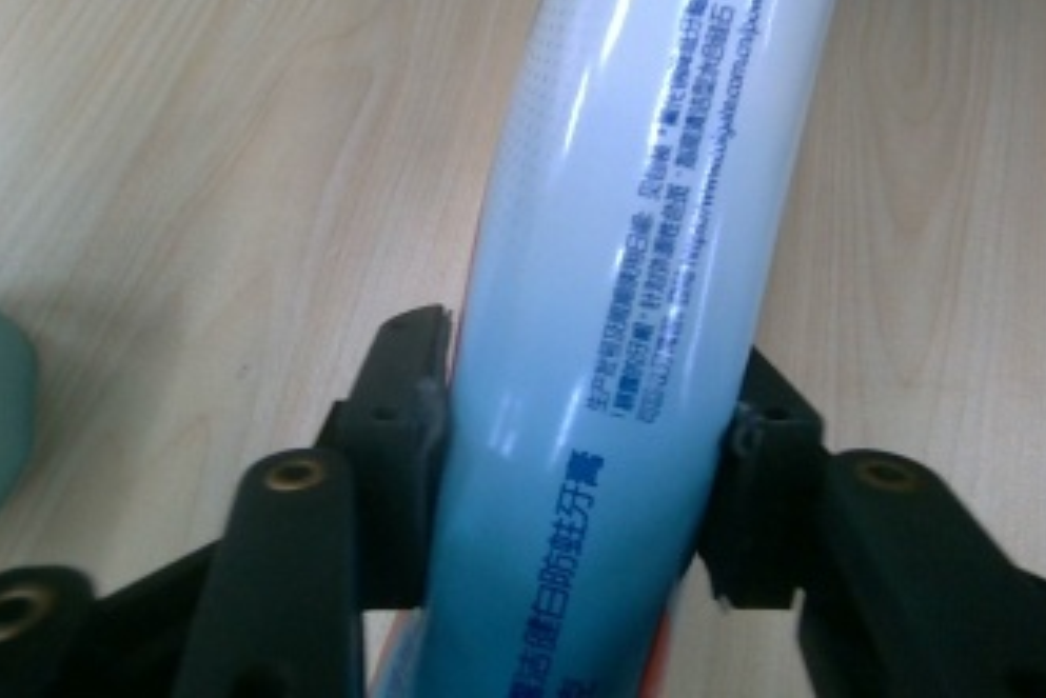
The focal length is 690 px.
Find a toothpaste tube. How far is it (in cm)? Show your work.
Location: (646, 153)
Endpoints: (472, 283), (746, 350)
Size in pixels = √((746 − 472)² + (350 − 283)²) = 282 px
Real size ≈ 3.3 cm
Distance from the camera = focal length × real size / size in pixels = 690 × 3.3 / 282 = 8.1 cm
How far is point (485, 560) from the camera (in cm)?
7.9
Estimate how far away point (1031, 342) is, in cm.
17.4
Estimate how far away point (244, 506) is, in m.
0.065
